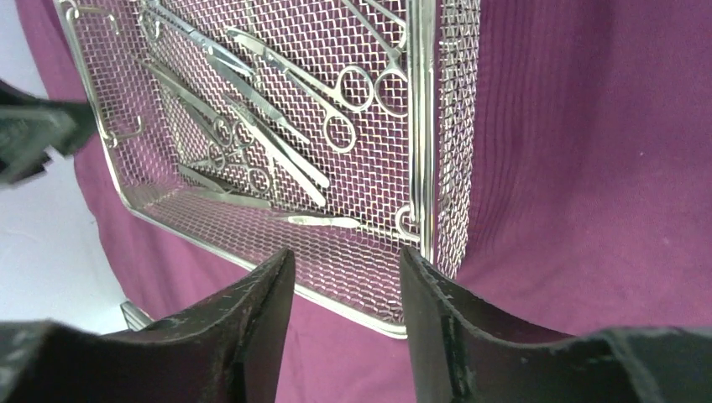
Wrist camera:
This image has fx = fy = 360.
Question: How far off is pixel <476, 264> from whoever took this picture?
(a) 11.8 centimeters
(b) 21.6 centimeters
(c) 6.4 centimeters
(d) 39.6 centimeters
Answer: (b)

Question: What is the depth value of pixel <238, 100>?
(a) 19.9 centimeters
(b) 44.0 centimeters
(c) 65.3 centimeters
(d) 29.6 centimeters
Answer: (d)

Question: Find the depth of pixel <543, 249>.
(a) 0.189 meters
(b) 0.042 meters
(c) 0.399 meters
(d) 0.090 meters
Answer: (a)

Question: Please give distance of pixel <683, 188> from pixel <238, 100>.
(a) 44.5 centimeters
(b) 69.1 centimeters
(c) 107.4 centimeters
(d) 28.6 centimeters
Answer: (d)

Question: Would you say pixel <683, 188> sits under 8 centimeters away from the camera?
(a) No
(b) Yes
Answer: (a)

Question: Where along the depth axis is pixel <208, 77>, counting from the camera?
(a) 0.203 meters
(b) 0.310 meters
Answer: (b)

